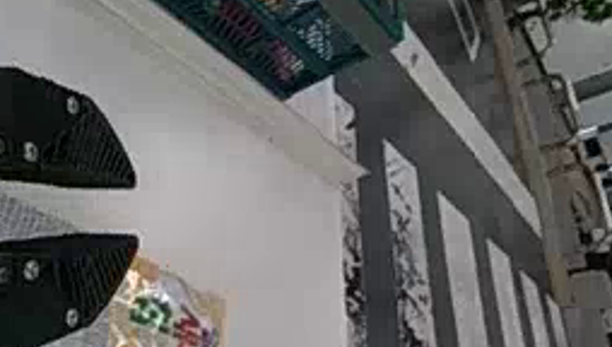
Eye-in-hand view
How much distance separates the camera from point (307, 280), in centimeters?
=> 55.3
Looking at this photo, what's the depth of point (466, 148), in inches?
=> 173.8
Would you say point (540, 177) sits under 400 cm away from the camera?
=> nope
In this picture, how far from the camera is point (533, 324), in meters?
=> 4.564
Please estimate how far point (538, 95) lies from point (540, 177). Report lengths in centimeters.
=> 217.8
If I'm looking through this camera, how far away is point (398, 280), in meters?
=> 2.544
